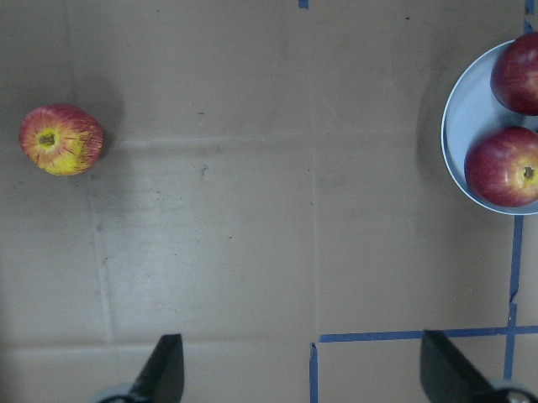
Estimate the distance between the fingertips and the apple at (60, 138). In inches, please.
Roughly 12.5 inches.
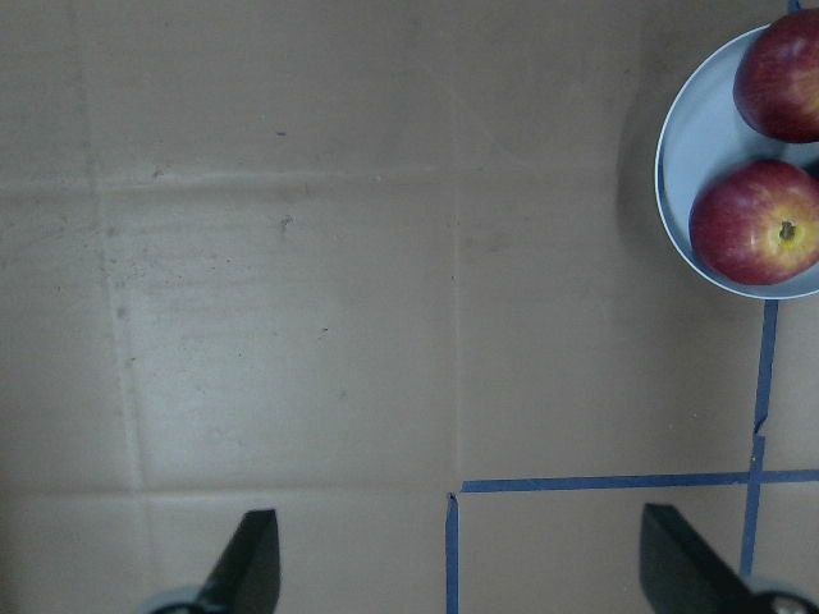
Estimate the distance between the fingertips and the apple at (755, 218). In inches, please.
Roughly 11.7 inches.
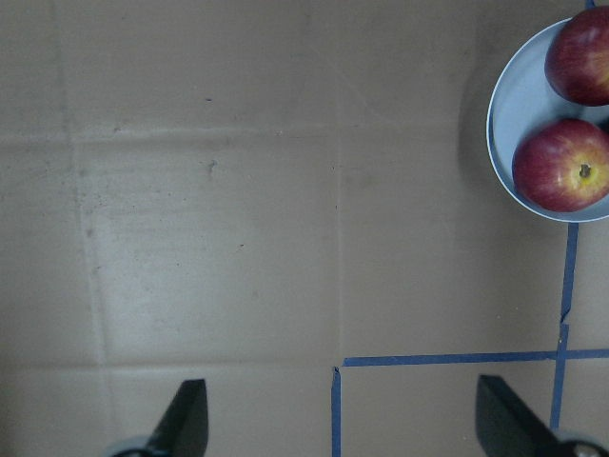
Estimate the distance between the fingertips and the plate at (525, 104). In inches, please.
Roughly 13.9 inches.
